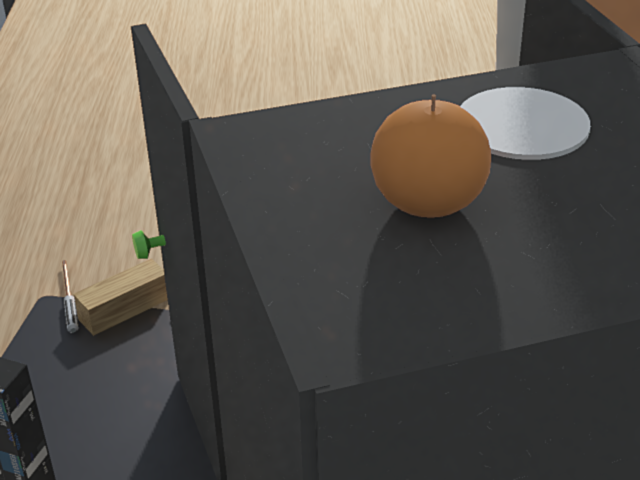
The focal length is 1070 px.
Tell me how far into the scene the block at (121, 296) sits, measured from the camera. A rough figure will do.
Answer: ~1210mm
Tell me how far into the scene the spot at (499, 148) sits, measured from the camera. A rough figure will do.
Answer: ~730mm
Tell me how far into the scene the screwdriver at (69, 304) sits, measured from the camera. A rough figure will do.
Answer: ~1235mm
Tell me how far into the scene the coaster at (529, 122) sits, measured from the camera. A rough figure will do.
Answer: ~757mm
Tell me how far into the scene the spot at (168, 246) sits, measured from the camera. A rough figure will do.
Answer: ~989mm
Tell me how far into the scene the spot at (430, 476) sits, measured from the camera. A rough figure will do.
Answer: ~619mm
